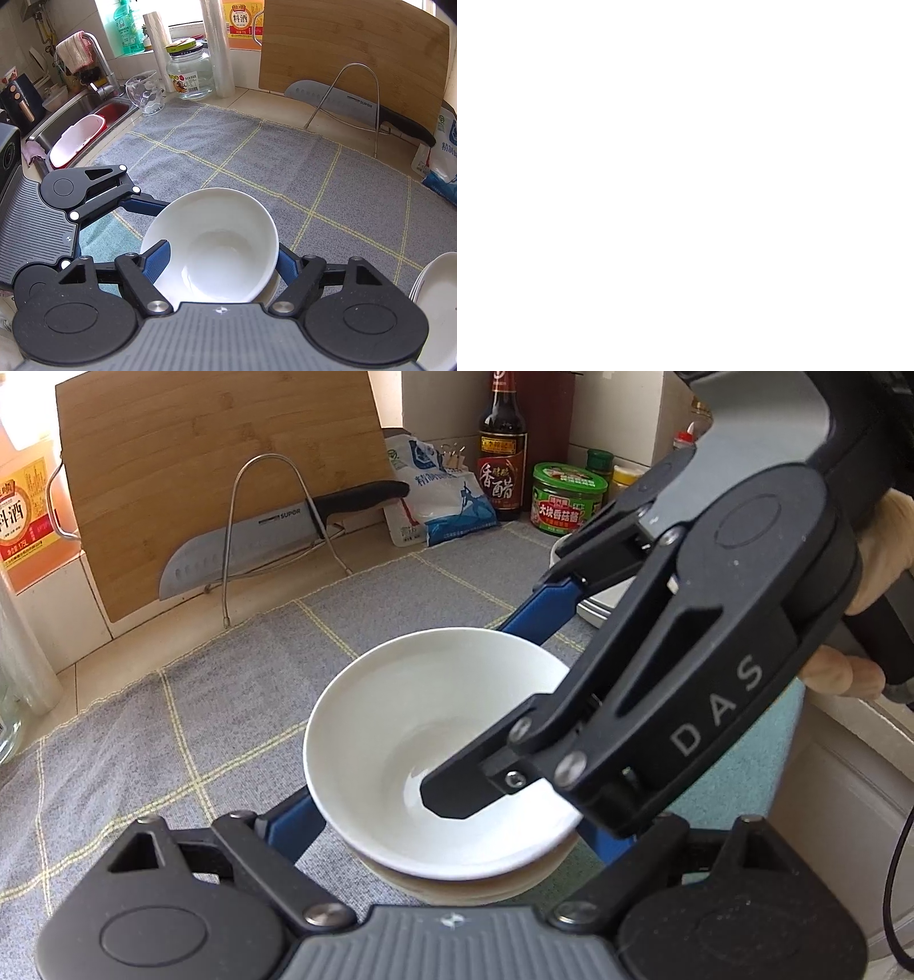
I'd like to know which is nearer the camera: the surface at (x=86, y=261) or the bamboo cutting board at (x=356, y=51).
the surface at (x=86, y=261)
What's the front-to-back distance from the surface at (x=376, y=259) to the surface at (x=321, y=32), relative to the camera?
0.041 meters
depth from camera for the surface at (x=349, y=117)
0.309 meters
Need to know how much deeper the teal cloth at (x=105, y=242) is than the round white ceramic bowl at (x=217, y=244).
0.113 meters
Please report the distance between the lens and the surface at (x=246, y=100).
0.459 meters
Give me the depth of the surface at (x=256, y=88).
0.479 meters
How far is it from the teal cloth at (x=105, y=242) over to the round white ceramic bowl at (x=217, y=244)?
0.208 meters
